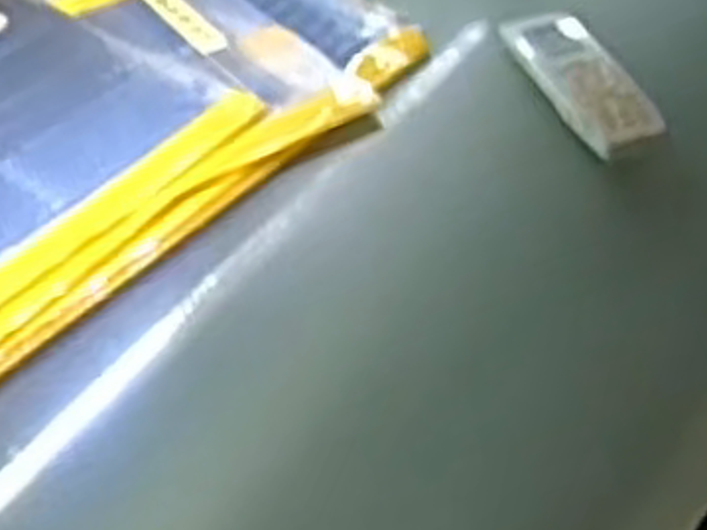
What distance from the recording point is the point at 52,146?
34.89 inches

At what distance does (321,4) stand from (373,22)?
45 mm

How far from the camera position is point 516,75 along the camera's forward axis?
942mm

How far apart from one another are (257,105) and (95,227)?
156 millimetres

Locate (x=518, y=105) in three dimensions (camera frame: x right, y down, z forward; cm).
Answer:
(10.8, -10.4, 91.8)

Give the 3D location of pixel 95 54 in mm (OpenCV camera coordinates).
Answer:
(-182, -147, 966)

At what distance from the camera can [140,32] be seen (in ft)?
3.239

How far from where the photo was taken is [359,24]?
1.007 metres

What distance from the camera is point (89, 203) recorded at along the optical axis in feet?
2.775

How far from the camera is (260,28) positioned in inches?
39.33

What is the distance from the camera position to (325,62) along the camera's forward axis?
3.140ft

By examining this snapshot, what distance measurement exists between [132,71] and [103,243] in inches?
6.95

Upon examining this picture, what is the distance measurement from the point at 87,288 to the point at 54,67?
0.220m

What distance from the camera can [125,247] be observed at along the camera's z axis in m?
0.826

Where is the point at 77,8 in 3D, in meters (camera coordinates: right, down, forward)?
(-0.203, -0.188, 1.013)

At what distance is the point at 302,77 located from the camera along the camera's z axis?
37.24 inches
